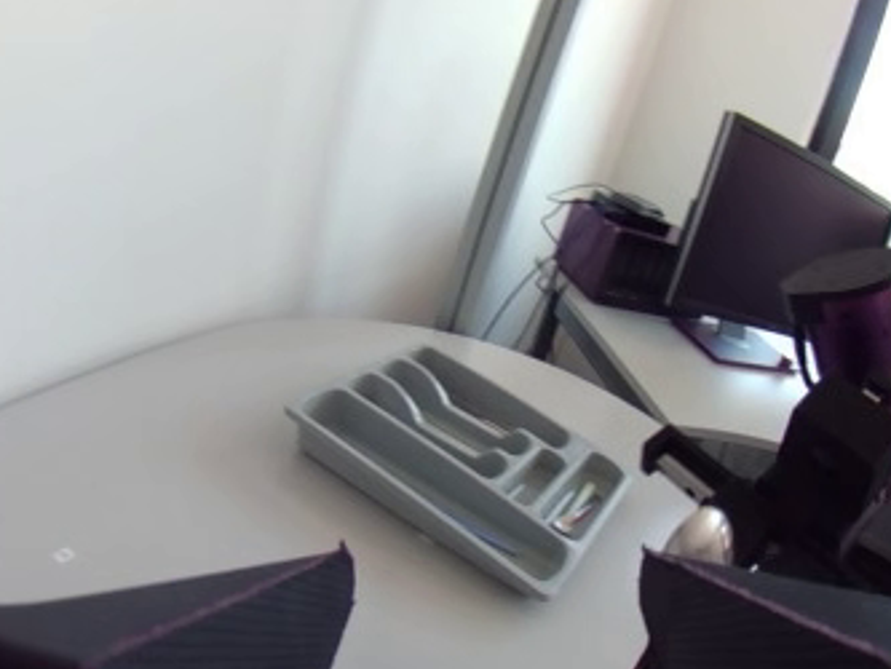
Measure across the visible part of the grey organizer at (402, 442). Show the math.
Real size ≈ 35.2 cm
Edges: (340, 382), (591, 541)
Apparent size = √((591 − 340)² + (541 − 382)²) = 297 px
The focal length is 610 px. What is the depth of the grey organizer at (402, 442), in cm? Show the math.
Distance = focal length × real size / apparent size = 610 × 35.2 / 297 = 72.3 cm
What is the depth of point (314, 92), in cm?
80.5
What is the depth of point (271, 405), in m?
0.74
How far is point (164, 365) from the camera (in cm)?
74.5
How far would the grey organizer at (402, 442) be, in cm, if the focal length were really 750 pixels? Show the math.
Distance = focal length × real size / apparent size = 750 × 35.2 / 297 = 88.9 cm
